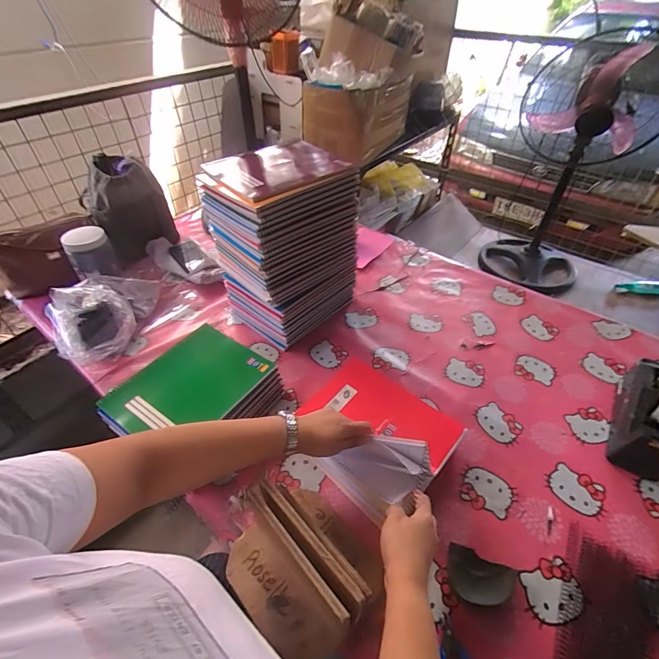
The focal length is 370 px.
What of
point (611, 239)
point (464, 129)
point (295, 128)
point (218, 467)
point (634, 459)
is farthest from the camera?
point (464, 129)

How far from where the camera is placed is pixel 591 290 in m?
1.49

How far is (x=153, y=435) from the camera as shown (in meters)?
0.44

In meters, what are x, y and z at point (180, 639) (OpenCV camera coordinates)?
(-0.100, 0.208, 0.245)

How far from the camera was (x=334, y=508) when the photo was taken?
0.58 metres

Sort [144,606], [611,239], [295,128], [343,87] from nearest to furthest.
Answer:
[144,606]
[343,87]
[295,128]
[611,239]

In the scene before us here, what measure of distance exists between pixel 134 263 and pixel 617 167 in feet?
5.92

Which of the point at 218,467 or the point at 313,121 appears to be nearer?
the point at 218,467

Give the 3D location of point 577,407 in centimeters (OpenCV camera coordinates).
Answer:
(48.8, 15.4, 71.8)

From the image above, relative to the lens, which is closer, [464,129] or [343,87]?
[343,87]

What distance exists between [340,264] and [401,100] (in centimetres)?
74.4

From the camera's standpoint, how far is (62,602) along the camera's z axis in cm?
22.1

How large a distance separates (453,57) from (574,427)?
5.208ft

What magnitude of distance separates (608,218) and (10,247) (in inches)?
85.12

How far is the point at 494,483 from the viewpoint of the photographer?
2.026 feet

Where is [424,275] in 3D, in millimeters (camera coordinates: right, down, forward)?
(267, -151, 1030)

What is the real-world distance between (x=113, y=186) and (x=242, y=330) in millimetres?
497

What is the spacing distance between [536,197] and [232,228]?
5.081 ft

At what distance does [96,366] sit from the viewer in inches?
30.81

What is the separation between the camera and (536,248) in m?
1.58

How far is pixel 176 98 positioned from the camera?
1155 millimetres

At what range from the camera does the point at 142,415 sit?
62.4cm

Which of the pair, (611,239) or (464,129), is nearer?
(611,239)
